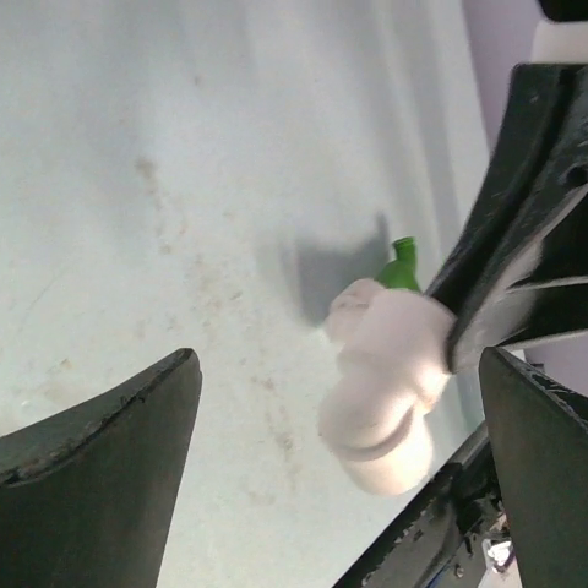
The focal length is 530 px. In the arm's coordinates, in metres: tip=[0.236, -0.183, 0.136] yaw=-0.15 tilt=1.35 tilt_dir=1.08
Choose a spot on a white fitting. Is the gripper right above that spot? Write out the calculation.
White fitting: pixel (381, 398)
Going straight down, the gripper lands at: (85, 386)
Offset right in the picture ~ 0.024 m
Offset up in the picture ~ -0.010 m
Picture right, in the arm's axes = (cos(yaw), sin(yaw)) = (cos(-0.15), sin(-0.15)) = (0.989, -0.149)
Picture up, in the arm's axes = (-sin(yaw), cos(yaw)) = (0.149, 0.989)
Move = offset right * picture right + offset up * picture up = 0.024 * (0.989, -0.149) + (-0.010) * (0.149, 0.989) = (0.022, -0.013) m
New position = tip + move = (0.236, -0.183) + (0.022, -0.013) = (0.258, -0.196) m
Distance to move = sqrt(0.022**2 + (-0.013)**2) = 0.026 m
Lined up (within 0.02 m)? 0.026 >= 0.02, so no
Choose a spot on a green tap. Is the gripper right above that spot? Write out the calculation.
Green tap: pixel (396, 276)
Going straight down, the gripper lands at: (85, 386)
Offset right in the picture ~ 0.228 m
Offset up in the picture ~ 0.107 m
Picture right, in the arm's axes = (cos(yaw), sin(yaw)) = (cos(-0.15), sin(-0.15)) = (0.989, -0.149)
Picture up, in the arm's axes = (-sin(yaw), cos(yaw)) = (0.149, 0.989)
Move = offset right * picture right + offset up * picture up = 0.228 * (0.989, -0.149) + 0.107 * (0.149, 0.989) = (0.241, 0.072) m
New position = tip + move = (0.236, -0.183) + (0.241, 0.072) = (0.477, -0.111) m
Distance to move = sqrt(0.241**2 + 0.072**2) = 0.252 m
Lined up (within 0.02 m)? 0.252 >= 0.02, so no
